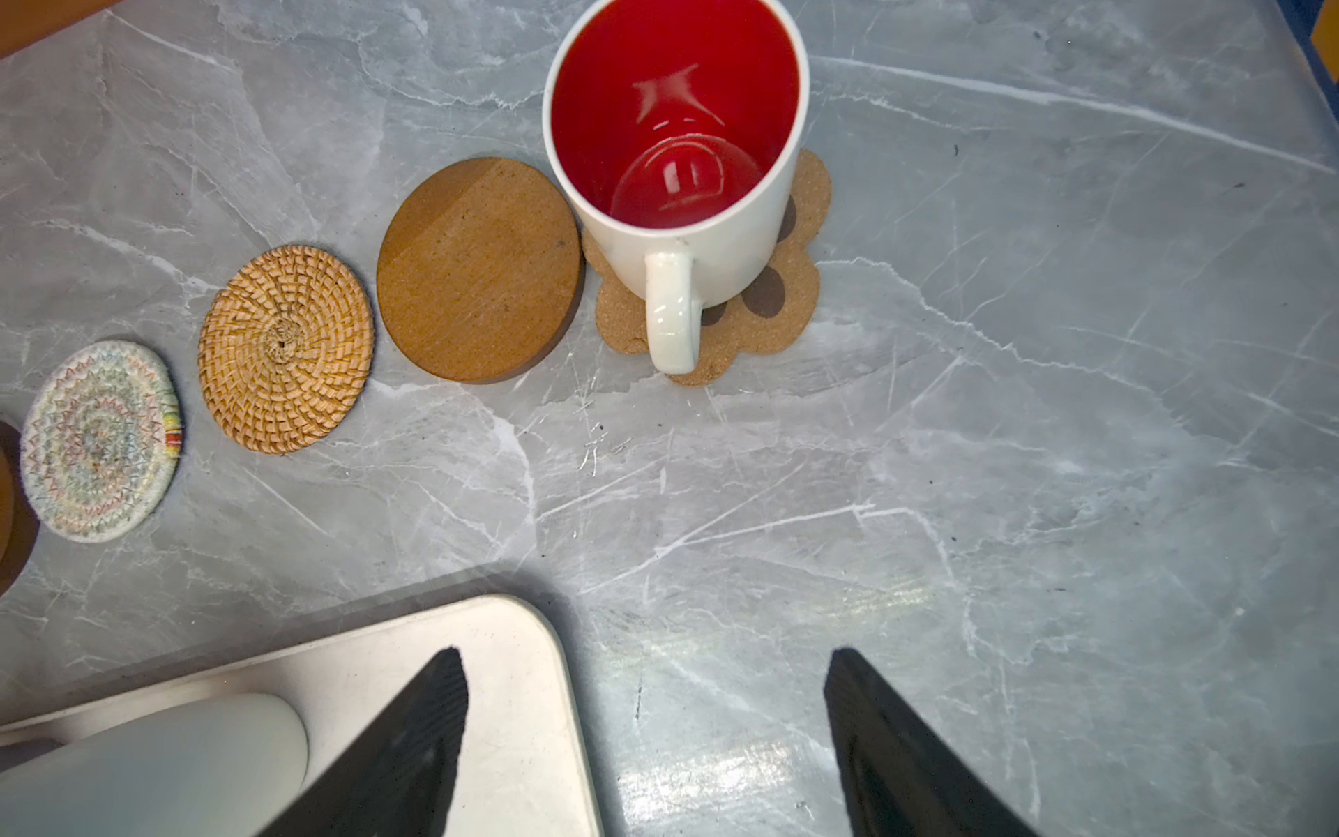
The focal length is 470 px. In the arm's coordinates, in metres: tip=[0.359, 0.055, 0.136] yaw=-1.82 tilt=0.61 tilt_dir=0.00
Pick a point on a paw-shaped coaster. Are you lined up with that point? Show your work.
Paw-shaped coaster: at (760, 321)
Spot straight below the gripper: (695, 557)
Error right in the picture ≈ 0.032 m
Error up in the picture ≈ 0.100 m
Picture right, in the arm's axes = (cos(yaw), sin(yaw)) = (cos(-1.82), sin(-1.82)) = (-0.247, -0.969)
Picture up, in the arm's axes = (-sin(yaw), cos(yaw)) = (0.969, -0.247)
Move = error right × picture right + error up × picture up = 0.032 × (-0.247, -0.969) + 0.100 × (0.969, -0.247) = (0.089, -0.056) m
Goal = tip + move = (0.359, 0.055) + (0.089, -0.056) = (0.448, -0.001) m
Length of the move = √(0.089² + (-0.056)²) = 0.105 m
Lined up (within 0.02 m)? 0.105 ≥ 0.02, so no
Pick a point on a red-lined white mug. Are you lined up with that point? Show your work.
Red-lined white mug: at (676, 91)
Spot straight below the gripper: (695, 557)
Error right in the picture ≈ 0.000 m
Error up in the picture ≈ 0.179 m
Picture right, in the arm's axes = (cos(yaw), sin(yaw)) = (cos(-1.82), sin(-1.82)) = (-0.247, -0.969)
Picture up, in the arm's axes = (-sin(yaw), cos(yaw)) = (0.969, -0.247)
Move = error right × picture right + error up × picture up = 0.000 × (-0.247, -0.969) + 0.179 × (0.969, -0.247) = (0.173, -0.044) m
Goal = tip + move = (0.359, 0.055) + (0.173, -0.044) = (0.532, 0.011) m
Length of the move = √(0.173² + (-0.044)²) = 0.179 m
Lined up (within 0.02 m)? 0.179 ≥ 0.02, so no
